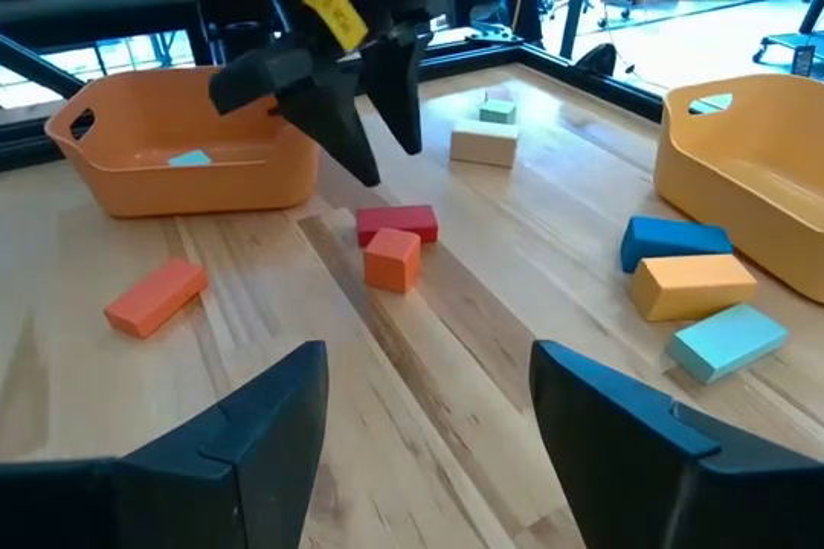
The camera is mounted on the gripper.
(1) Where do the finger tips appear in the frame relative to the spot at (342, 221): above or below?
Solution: Below.
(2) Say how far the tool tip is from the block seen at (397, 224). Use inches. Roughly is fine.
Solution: Approximately 10 inches.
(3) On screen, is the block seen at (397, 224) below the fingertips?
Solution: No.
